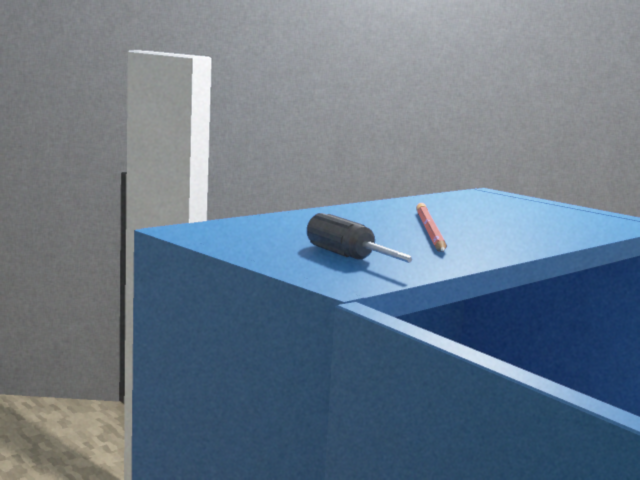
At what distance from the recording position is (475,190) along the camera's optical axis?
2.851 ft

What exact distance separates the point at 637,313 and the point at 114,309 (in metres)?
2.967

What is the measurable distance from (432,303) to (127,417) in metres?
2.431

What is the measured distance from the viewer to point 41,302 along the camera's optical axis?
3.532 metres

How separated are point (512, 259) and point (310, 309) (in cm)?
16.5

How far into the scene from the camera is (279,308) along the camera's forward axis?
51.6 cm

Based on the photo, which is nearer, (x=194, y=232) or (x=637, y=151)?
(x=194, y=232)

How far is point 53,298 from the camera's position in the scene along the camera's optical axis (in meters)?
3.527

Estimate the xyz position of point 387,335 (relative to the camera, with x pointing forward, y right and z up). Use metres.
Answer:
(0.442, 0.033, -0.046)

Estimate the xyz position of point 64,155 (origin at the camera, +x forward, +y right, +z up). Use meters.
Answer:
(3.406, -0.949, 0.314)

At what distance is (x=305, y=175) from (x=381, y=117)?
35.1 centimetres

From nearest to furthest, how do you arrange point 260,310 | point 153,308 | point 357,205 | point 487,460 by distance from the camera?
1. point 487,460
2. point 260,310
3. point 153,308
4. point 357,205

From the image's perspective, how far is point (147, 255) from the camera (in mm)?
609

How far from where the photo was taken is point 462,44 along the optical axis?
328.5cm

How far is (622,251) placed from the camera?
678 mm

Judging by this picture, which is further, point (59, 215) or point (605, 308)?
point (59, 215)

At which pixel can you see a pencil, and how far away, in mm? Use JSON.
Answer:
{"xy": [431, 227], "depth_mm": 643}

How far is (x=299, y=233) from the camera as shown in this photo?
0.638 m
